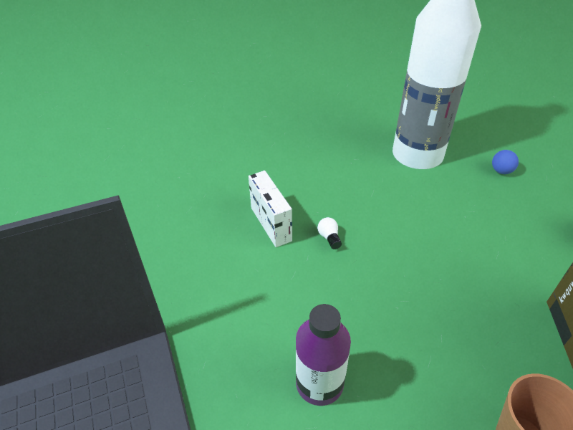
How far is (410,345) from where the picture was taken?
598 millimetres

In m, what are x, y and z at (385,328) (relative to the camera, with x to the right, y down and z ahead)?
(0.125, 0.143, 0.614)

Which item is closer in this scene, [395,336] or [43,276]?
[43,276]

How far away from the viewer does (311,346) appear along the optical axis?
1.562ft

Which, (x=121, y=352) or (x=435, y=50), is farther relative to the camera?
(x=435, y=50)

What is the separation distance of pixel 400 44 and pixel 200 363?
2.826 ft

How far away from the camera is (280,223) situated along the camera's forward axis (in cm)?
67.6

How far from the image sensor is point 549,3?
1256 mm

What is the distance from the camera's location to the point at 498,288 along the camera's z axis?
0.65 metres

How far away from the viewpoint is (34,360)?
1.806 feet

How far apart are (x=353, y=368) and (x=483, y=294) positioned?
20.9 centimetres

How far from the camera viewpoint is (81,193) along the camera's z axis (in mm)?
791

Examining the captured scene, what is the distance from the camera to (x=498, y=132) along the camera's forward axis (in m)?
0.89

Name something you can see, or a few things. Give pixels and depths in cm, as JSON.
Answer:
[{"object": "bottle", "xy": [321, 356], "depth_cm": 47.5}, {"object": "ball", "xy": [505, 162], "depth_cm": 78.2}, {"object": "box", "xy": [271, 208], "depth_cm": 66.5}, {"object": "bulb", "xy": [329, 232], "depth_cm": 69.5}]

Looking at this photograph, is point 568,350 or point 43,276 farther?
point 568,350

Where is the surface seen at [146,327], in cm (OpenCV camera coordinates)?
(-16.8, 13.5, 58.5)

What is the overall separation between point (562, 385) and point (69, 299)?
0.51 meters

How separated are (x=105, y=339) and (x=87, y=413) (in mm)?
81
